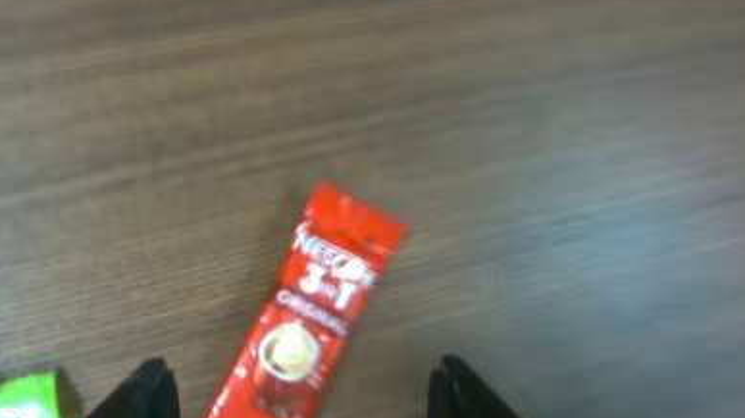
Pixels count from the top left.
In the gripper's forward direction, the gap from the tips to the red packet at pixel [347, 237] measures 0.10 meters.
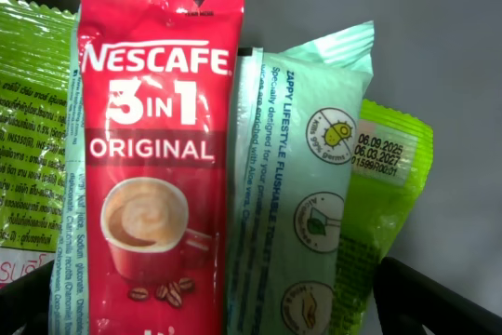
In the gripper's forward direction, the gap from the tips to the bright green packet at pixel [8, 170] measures 0.01 meters.
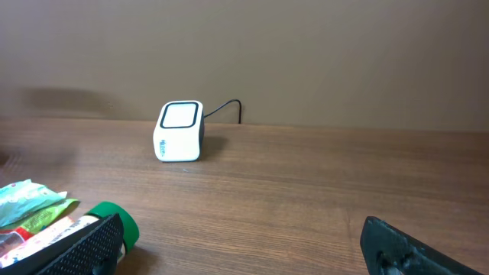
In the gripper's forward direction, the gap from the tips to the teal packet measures 0.21 meters.
